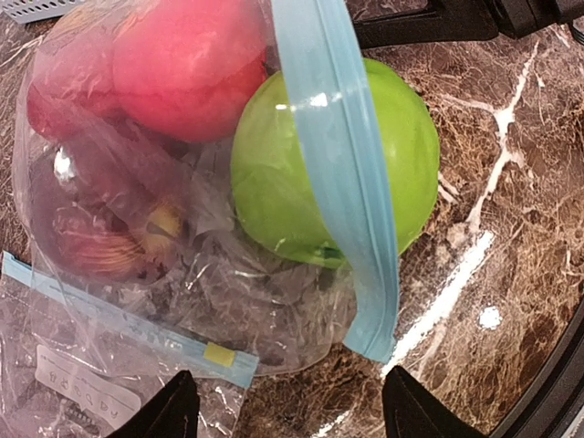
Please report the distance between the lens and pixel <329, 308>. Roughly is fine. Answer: 14 centimetres
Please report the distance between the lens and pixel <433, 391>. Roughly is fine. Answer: 13 centimetres
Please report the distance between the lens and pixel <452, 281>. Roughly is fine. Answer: 14 centimetres
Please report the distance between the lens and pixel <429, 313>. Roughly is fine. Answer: 14 centimetres
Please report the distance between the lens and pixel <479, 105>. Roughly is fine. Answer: 15 centimetres
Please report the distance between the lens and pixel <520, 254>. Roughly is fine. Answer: 14 centimetres
